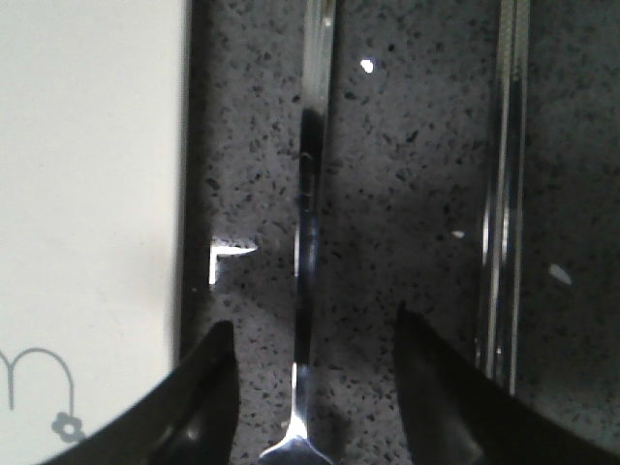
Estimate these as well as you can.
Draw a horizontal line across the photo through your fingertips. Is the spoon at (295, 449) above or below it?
Below.
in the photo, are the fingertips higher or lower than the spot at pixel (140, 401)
Higher.
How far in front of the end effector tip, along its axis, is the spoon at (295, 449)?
2.2cm.
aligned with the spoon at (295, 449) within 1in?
No.
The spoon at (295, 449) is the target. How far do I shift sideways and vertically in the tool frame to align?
0.7cm left, 5.3cm down.
